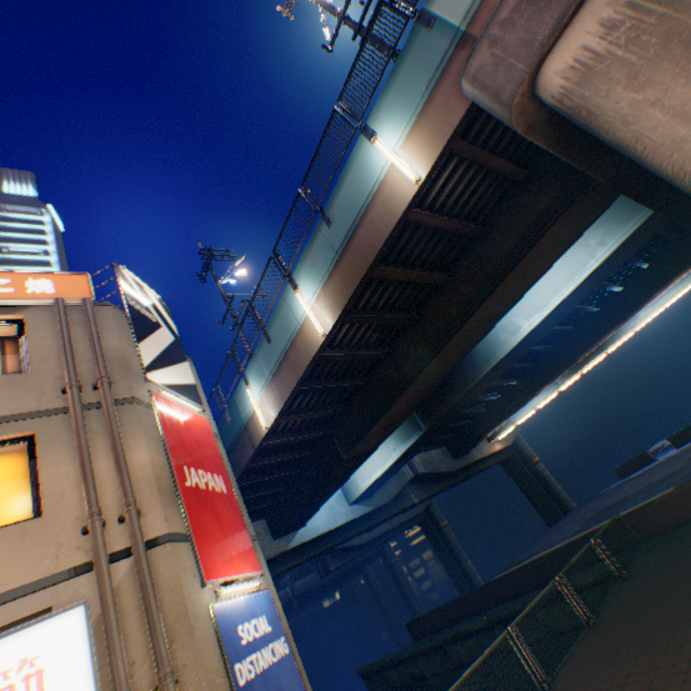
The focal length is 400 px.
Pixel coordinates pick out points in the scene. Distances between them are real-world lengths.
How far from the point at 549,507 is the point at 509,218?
115 feet

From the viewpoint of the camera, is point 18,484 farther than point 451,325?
No

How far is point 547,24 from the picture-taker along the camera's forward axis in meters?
5.69

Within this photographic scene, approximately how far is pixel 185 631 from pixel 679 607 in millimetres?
9416

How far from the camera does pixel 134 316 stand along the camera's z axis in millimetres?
10813

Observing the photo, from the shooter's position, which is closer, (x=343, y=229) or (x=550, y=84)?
(x=550, y=84)

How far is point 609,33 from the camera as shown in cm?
521

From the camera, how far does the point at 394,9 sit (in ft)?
28.3

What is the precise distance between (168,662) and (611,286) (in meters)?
25.0

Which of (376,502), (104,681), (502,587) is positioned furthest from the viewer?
(376,502)

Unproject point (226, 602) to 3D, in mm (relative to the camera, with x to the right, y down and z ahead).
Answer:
(-2221, 4787, 7742)

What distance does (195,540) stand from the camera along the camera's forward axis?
310 inches

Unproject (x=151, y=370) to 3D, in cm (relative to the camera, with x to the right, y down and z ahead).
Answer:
(-485, 60, 1004)

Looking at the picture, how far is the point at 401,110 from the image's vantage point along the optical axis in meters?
8.87

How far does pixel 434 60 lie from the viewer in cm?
811

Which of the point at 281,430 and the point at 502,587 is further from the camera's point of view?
the point at 502,587

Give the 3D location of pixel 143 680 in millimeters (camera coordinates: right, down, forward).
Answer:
(-2907, 4786, 5998)

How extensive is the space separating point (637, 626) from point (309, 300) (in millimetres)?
10778

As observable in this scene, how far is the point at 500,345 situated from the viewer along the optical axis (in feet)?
56.0

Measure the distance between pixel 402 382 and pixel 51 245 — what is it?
5097cm

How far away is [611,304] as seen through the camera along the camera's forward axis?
23.5 meters

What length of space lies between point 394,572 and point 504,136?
67.1 metres

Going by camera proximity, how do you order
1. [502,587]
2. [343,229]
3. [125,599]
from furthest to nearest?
[502,587] > [343,229] > [125,599]
